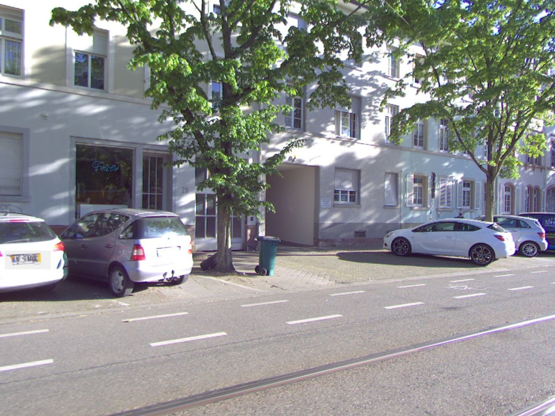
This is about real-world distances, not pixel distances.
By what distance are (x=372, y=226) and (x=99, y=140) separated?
1272 cm

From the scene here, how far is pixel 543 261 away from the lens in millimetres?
14165

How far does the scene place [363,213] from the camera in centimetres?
1894

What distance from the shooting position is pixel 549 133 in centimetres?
2929

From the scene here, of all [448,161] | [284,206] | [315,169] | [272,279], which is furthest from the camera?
[448,161]

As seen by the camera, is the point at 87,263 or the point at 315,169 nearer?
the point at 87,263

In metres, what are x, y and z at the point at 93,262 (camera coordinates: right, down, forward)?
(-3.66, 1.04, 7.66)

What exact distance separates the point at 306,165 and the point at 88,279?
38.6ft

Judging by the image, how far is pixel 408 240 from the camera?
14.9 meters

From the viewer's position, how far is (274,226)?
20.3m

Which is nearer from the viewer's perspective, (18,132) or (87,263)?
(87,263)

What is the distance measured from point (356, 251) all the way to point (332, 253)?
4.07 ft

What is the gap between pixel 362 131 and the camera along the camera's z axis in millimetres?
18890

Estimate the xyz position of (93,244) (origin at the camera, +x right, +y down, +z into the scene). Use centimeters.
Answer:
(-363, 69, 760)

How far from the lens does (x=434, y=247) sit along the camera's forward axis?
14404 mm

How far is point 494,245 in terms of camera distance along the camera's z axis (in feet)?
43.6

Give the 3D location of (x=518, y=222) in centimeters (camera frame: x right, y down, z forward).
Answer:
(993, 60, 1678)

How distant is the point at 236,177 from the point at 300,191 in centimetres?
869

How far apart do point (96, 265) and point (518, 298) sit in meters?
7.98

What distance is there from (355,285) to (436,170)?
1569 centimetres

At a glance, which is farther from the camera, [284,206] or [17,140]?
[284,206]

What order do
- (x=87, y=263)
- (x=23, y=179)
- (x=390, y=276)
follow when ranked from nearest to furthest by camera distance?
(x=87, y=263), (x=390, y=276), (x=23, y=179)

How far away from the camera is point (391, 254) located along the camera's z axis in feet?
46.4
